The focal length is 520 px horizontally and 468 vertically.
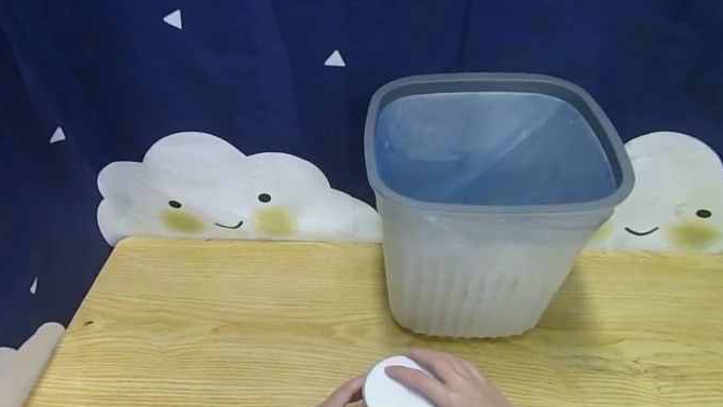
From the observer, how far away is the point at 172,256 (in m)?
0.804

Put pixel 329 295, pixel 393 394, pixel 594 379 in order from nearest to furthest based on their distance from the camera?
pixel 393 394 → pixel 594 379 → pixel 329 295

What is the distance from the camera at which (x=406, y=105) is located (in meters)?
0.622

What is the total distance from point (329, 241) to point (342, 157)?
183 mm

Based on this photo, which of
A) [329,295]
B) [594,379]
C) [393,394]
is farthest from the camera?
[329,295]

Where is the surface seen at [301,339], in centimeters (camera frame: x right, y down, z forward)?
(-7.9, 20.0, 67.8)

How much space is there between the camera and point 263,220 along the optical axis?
79.0 centimetres

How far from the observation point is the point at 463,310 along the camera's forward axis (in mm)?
590

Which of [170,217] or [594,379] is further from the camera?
[170,217]

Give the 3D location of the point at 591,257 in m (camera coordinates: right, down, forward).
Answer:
(0.338, 0.088, 0.765)

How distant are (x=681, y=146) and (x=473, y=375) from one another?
0.409 metres

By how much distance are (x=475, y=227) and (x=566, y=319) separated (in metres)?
0.321

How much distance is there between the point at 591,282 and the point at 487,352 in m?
0.201

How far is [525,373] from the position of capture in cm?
63.5

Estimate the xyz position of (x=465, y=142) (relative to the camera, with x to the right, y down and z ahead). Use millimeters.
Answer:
(134, -87, 674)

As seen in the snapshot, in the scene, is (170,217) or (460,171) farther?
(170,217)

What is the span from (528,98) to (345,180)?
10.53 inches

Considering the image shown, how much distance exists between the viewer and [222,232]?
2.658 ft

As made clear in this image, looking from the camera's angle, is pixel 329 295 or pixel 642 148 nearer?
pixel 642 148

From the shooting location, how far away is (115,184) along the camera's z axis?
74.9cm

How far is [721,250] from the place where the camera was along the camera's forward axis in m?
0.769

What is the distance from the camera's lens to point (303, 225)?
80.0 centimetres

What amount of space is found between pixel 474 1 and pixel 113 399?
660mm
